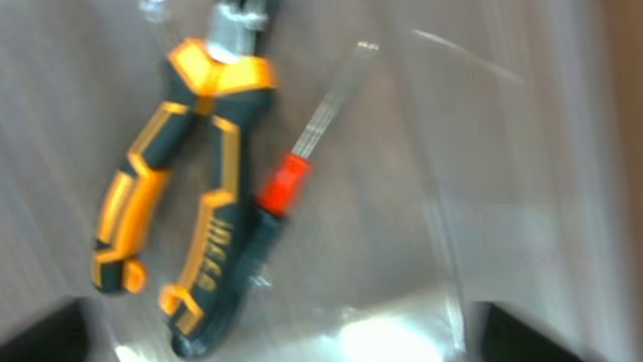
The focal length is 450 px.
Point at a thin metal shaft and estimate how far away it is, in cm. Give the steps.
Position in the image: (342, 88)
Opposite edges: (300, 156), (371, 43)
Apparent size = √((371 - 300)² + (156 - 43)²) = 133 px
True size ≈ 5.1 cm
Distance from the camera = focal length · true size / apparent size = 450 · 5.1 / 133 = 17.3 cm
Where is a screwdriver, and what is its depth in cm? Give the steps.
Position in the image: (282, 190)
Opposite edges: (185, 358), (376, 44)
Apparent size = √((376 - 185)² + (358 - 44)²) = 368 px
True size ≈ 14.6 cm
Distance from the camera = focal length · true size / apparent size = 450 · 14.6 / 368 = 17.9 cm
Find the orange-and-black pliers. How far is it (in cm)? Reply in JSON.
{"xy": [221, 76], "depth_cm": 15.7}
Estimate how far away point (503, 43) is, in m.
0.168
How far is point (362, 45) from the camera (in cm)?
17.0
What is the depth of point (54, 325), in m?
0.076
